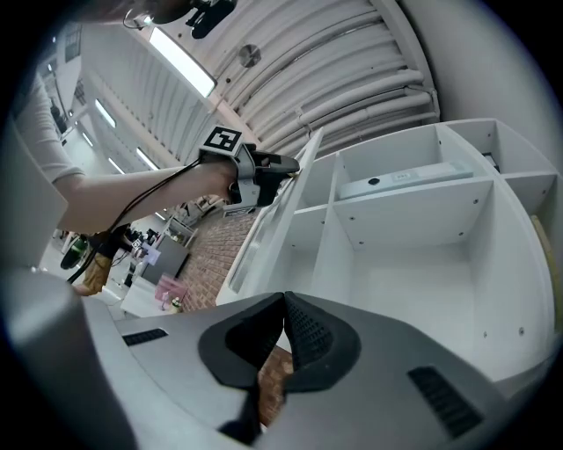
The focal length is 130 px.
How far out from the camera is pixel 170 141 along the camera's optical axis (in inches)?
82.76

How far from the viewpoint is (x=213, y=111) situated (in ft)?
4.011

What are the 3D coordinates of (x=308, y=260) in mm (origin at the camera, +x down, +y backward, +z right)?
(167, -586, 112)

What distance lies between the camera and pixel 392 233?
32.3cm

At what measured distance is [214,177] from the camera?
0.212m

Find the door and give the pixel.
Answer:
(263,223)

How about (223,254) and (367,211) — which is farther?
(223,254)

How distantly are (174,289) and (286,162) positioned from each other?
1.953 metres

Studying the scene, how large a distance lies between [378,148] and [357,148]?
0.286 ft

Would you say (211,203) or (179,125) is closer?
(179,125)

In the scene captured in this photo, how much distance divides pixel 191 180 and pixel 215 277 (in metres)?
1.244

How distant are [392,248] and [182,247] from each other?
9.563ft

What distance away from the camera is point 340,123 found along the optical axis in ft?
2.864

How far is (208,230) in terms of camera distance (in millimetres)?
2394

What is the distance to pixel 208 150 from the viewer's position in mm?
189

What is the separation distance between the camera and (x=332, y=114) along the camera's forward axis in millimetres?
1144

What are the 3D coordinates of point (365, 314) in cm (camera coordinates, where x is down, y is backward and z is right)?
(5.4, -6.3, 4.9)

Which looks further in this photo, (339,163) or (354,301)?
(339,163)
